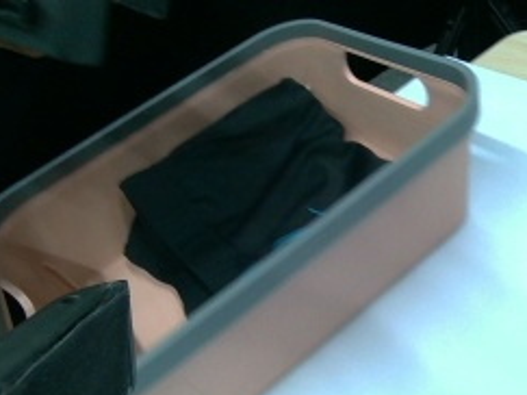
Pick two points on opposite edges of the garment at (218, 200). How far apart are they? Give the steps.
Physical span ≈ 17.9 cm
Opposite edges: (135, 262), (332, 117)
Span in the image = √((332 - 135)² + (262 - 117)²) = 245 px
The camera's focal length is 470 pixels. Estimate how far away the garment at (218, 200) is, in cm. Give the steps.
Depth = focal length · physical span / span in the image = 470 · 17.9 / 245 = 34.3 cm
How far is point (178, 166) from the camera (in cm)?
31.9
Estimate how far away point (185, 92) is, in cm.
33.0
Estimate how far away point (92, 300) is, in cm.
7.6
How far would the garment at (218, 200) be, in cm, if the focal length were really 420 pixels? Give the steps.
Depth = focal length · physical span / span in the image = 420 · 17.9 / 245 = 30.7 cm
